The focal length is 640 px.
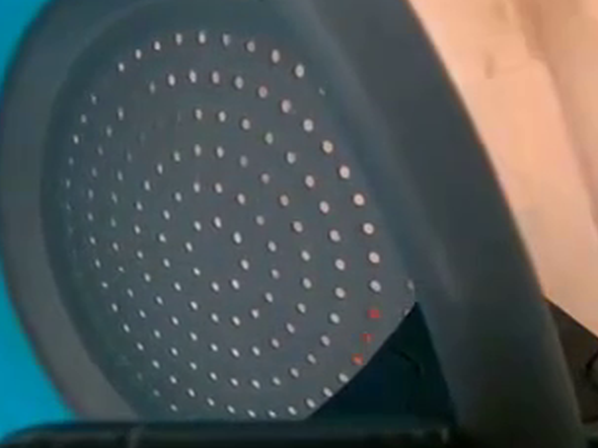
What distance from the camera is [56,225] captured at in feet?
0.611

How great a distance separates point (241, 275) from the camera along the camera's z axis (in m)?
0.151

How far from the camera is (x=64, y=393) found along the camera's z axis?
0.645 ft

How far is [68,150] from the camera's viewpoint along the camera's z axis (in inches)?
6.94

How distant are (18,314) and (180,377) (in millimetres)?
56

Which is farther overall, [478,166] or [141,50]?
[141,50]

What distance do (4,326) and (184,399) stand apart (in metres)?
0.059

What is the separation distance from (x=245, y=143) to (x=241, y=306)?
0.038 metres

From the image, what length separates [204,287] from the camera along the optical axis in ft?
0.522

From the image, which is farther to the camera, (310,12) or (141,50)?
(141,50)

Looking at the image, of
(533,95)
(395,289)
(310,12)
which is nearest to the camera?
(310,12)

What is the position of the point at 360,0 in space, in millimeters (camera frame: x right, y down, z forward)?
(5, -18, 50)

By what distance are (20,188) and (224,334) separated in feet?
0.240

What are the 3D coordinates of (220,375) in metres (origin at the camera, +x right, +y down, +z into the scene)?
(-0.018, 0.037, 0.163)

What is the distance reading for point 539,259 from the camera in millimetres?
217

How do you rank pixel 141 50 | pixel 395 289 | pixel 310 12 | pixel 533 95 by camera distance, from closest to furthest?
pixel 310 12, pixel 395 289, pixel 141 50, pixel 533 95

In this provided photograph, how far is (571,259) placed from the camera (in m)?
0.212

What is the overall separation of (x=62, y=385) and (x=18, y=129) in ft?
0.236

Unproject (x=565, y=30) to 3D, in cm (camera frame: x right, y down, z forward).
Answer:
(10.1, -7.3, 22.6)

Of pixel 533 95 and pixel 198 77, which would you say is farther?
pixel 533 95

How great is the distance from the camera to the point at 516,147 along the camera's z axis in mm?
228

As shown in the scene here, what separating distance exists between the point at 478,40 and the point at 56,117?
155 mm

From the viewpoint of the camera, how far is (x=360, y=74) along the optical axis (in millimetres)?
50
